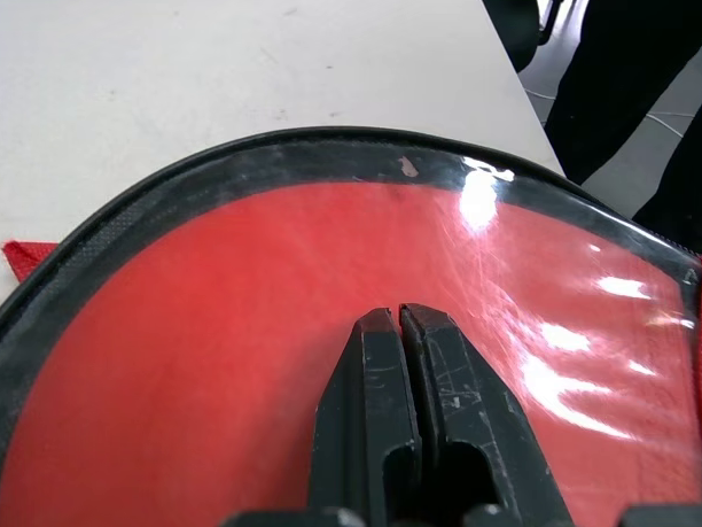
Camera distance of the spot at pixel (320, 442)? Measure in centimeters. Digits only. 6
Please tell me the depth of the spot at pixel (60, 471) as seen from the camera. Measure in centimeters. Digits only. 9
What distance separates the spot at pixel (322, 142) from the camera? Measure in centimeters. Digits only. 14
